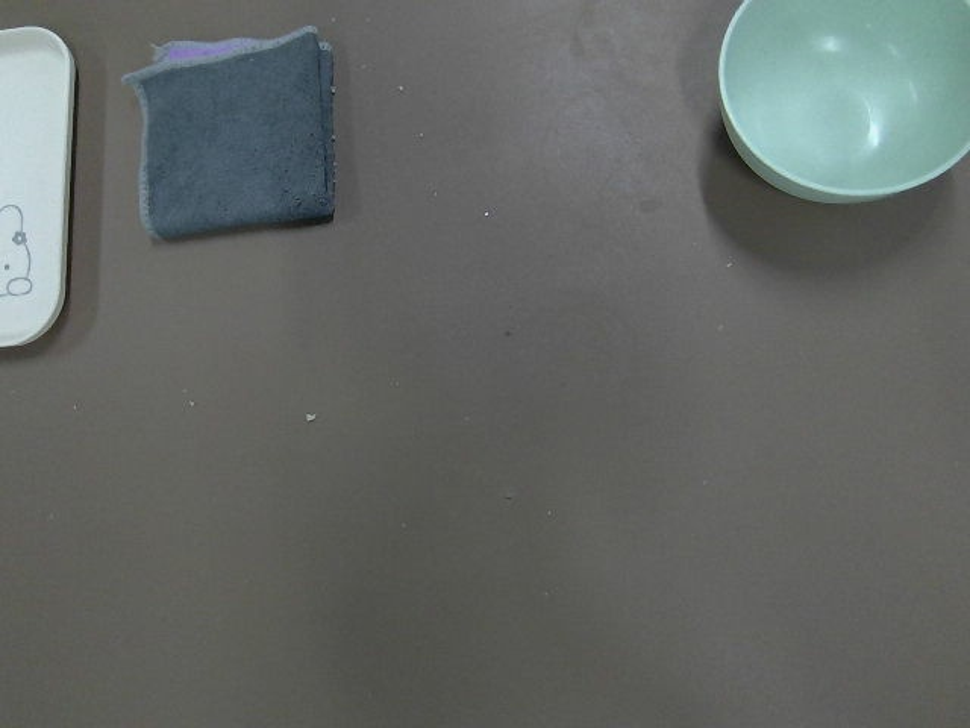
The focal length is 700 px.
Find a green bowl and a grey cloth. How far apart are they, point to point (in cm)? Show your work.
Green bowl: pixel (846, 91), depth ≈ 39.7 cm
Grey cloth: pixel (237, 140), depth ≈ 44.6 cm
Offset in the image plane ≈ 36.3 cm
Depth offset = 44.6 − 39.7 = 4.9 cm
Distance = √(offset in the image plane² + depth offset²) = √(36.3² + 4.9²) = 36.6 cm
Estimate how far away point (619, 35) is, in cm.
43.1
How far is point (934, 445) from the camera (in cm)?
37.3
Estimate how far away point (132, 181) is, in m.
0.463
